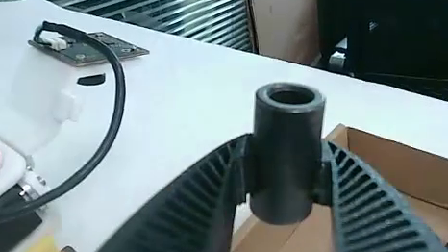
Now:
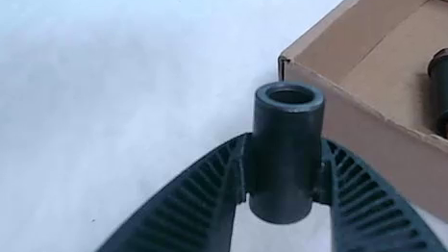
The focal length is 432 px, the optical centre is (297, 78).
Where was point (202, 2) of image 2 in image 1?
[144, 181]
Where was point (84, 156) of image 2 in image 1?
out of view
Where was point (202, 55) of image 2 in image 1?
hidden
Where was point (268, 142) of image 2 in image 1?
on the gripper
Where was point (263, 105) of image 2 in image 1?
on the gripper
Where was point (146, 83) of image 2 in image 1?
out of view
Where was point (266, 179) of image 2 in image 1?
on the gripper
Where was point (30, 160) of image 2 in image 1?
out of view
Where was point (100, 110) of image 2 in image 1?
out of view
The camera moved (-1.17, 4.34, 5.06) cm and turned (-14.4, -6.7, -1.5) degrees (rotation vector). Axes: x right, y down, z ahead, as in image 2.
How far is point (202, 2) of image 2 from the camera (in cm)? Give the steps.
Match in image 1: (144, 181)
Lens distortion: small
Corrected for the turn = (144, 181) rotated by (14.4, 6.7, 1.5) degrees = (201, 66)
Shift in y = 66 - 2 = 64 px
Pixels from centre = 66 - 78 = -12 px
Depth = (focal length * move down - pixels from centre * move ahead) / shift = (432 * 4.34 - (-12) * 5.06) / 64 = (1874.88 - (-60.72)) / 64 = 1935.6 / 64 = 30.2 cm
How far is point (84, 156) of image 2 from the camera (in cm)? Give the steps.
Match in image 1: out of view, so can't triangulate
Estimated depth ~ 20.5 cm
